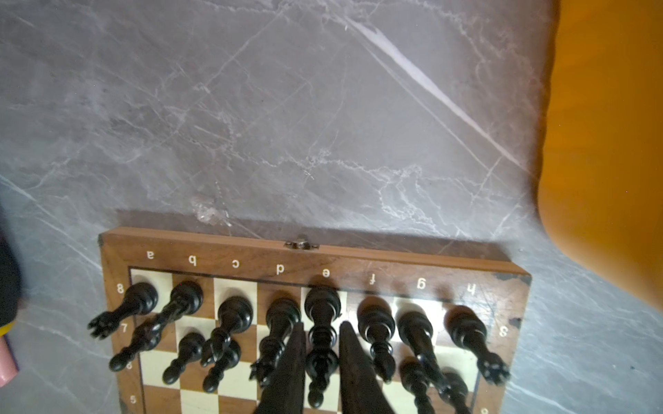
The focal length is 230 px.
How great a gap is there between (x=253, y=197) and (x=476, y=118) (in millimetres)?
128

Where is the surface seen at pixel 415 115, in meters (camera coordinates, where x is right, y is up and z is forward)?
(0.048, 0.043, 0.123)

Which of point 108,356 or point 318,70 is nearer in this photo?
point 318,70

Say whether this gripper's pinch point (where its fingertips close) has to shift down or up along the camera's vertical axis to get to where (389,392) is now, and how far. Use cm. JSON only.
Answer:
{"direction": "down", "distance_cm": 5.3}

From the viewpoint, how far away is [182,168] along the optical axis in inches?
5.45

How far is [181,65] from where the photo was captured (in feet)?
0.419

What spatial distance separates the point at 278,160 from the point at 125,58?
9.9 centimetres

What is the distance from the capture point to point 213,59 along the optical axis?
126 millimetres

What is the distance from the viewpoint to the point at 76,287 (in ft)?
0.529

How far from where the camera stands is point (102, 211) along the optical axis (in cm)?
14.8

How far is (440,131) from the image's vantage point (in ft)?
0.403

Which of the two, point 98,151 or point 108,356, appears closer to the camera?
point 98,151

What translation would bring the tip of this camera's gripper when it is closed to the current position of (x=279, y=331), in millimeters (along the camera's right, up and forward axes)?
(-21, -8, 21)

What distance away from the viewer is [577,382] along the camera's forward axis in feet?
0.468

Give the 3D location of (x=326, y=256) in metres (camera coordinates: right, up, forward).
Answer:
(0.001, -0.027, 0.125)

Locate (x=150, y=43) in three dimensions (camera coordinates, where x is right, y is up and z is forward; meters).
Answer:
(-0.094, 0.082, 0.127)

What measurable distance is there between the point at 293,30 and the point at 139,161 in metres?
0.114

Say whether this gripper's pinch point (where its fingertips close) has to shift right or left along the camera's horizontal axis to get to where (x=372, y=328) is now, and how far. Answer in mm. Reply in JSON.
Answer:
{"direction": "right", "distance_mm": 26}

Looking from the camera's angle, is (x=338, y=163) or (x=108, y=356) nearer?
(x=338, y=163)

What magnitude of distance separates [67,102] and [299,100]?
138 mm

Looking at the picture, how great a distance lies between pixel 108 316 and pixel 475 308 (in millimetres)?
186

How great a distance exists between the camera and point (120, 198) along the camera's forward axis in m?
0.145

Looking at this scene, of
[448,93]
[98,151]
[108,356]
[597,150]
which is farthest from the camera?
[108,356]

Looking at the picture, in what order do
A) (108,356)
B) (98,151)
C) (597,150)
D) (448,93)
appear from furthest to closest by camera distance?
(108,356), (98,151), (448,93), (597,150)

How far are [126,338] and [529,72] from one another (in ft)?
0.878

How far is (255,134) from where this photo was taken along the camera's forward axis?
0.131 m

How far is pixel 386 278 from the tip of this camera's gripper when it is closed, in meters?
0.048
